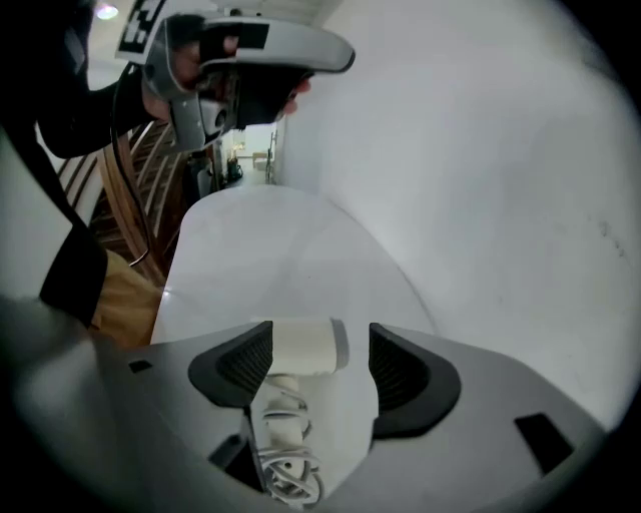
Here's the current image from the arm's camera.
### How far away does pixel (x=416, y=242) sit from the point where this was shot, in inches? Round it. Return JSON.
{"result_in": 13}

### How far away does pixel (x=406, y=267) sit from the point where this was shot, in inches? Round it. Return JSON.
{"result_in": 14}

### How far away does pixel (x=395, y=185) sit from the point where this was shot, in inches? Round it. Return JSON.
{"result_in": 14}

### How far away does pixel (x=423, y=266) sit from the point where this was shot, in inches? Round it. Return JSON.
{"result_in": 12}

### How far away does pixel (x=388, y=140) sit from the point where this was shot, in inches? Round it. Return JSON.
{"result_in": 13}

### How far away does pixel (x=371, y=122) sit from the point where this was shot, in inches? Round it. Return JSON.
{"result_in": 15}

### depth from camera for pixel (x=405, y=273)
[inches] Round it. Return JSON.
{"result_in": 14}

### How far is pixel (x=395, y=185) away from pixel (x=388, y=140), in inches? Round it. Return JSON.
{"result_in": 5}

